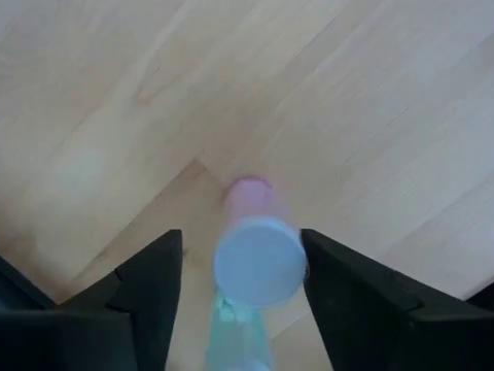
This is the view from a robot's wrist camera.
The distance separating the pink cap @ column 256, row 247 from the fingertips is 0.02 m.
